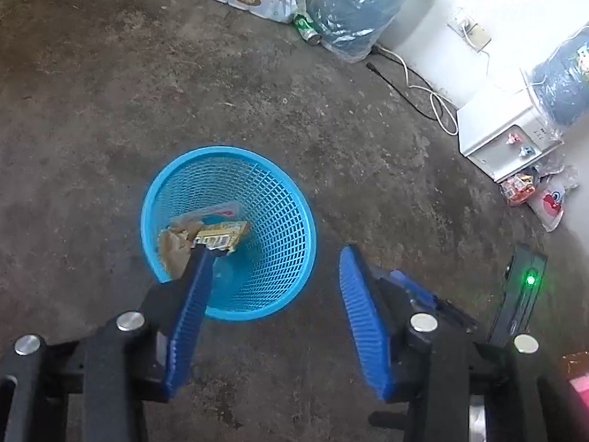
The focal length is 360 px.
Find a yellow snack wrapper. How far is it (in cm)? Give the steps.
Position in the image: (222, 235)
Edge pixels: (194, 237), (241, 237)
Apparent span = 241 − 194 = 47 px
True span ≈ 9.0 cm
Distance = focal length × true span ÷ apparent span = 360 × 9.0 ÷ 47 = 68.9 cm
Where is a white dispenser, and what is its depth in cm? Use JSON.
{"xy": [506, 134], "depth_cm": 109.2}
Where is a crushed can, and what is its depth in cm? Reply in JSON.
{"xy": [309, 30], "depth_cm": 108.5}
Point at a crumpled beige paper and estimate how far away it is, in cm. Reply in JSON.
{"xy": [170, 247], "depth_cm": 60.6}
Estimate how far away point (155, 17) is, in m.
0.90
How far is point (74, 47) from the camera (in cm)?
74.7
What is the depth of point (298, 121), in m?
0.94
